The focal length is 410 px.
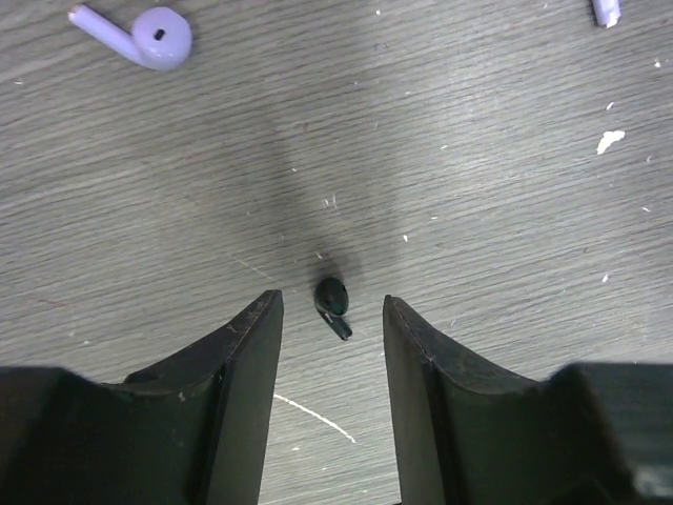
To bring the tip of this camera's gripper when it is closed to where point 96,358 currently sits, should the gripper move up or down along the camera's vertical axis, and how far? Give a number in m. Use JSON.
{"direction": "down", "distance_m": 0.028}

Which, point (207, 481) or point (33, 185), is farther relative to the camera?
point (33, 185)

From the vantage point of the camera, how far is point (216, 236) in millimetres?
155

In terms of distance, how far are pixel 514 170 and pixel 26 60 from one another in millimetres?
165

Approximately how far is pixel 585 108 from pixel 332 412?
169 millimetres

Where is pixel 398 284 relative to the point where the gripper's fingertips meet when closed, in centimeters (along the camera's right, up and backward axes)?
(2.8, 0.4, -2.2)

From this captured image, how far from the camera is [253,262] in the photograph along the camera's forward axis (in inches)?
6.34

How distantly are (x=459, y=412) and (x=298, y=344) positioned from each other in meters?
0.130

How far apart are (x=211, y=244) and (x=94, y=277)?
0.048 m

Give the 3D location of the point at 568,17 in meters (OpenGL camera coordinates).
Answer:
(0.074, 0.076, -0.131)

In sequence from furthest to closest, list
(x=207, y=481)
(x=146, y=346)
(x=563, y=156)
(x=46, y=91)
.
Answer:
(x=146, y=346), (x=563, y=156), (x=46, y=91), (x=207, y=481)

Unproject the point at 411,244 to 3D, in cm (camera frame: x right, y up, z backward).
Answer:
(3.0, 0.4, -16.4)

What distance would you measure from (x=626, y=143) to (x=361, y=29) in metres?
0.108

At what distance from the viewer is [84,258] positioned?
154mm

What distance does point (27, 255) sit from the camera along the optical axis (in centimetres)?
15.1

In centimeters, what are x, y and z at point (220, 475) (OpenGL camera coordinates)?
(-2.0, -3.9, -7.2)

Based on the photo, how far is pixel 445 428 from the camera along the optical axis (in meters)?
0.065

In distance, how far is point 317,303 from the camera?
167 mm

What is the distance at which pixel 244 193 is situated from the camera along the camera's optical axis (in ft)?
0.485

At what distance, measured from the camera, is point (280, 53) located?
0.128 meters

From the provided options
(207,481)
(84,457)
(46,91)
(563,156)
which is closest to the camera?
(84,457)

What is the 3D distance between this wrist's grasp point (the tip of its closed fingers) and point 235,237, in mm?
43

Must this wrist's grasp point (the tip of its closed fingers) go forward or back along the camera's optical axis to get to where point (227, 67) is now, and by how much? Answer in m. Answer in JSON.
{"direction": "back", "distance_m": 0.021}

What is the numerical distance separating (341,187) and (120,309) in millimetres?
102

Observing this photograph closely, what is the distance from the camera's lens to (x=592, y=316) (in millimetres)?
190

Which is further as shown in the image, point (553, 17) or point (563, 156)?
point (563, 156)
